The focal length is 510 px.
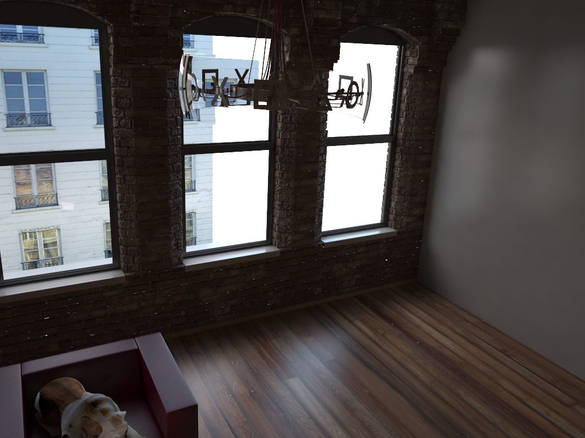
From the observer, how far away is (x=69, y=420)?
280 cm

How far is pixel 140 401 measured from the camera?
3319 mm

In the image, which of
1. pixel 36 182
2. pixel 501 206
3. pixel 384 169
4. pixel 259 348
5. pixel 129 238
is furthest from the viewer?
pixel 384 169

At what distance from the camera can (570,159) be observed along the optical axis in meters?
4.20

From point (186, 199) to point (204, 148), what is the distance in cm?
49

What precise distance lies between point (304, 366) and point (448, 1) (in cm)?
364

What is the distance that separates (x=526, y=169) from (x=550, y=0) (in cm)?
143

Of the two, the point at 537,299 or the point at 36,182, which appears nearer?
the point at 36,182

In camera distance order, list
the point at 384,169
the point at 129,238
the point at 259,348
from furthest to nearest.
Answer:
the point at 384,169 > the point at 259,348 > the point at 129,238

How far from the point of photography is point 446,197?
5.47 metres

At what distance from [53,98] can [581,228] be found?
4325 millimetres

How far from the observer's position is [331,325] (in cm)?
495

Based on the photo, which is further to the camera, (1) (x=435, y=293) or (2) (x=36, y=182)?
(1) (x=435, y=293)

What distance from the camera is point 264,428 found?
3.59 meters

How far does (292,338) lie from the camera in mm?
4703

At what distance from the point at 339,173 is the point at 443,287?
178cm

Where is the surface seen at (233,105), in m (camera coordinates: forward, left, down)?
(1.79, 0.21, -0.32)

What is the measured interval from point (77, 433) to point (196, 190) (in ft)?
7.43

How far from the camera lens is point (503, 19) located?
4.63 meters

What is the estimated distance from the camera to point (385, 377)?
4.21m

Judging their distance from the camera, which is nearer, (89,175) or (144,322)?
(89,175)

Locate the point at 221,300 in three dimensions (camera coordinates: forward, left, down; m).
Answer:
(4.80, 0.67, 1.00)

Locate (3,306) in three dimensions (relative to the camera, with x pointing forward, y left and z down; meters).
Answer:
(3.87, 2.21, 0.85)
